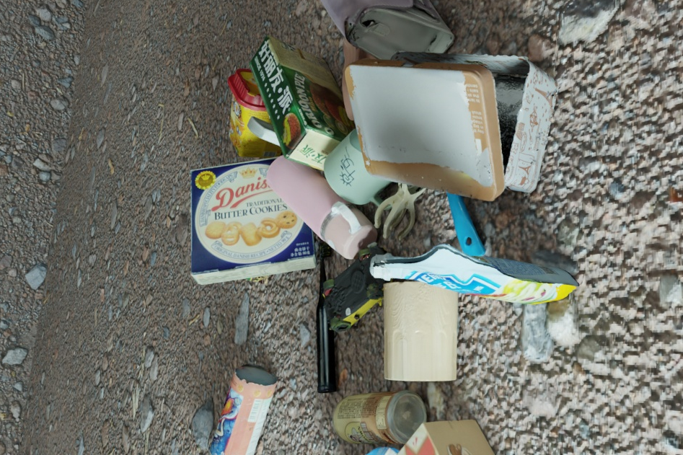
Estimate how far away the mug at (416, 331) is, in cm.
74.9
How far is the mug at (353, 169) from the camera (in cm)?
85.9
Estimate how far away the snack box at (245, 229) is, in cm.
101.1
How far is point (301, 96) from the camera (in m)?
0.954
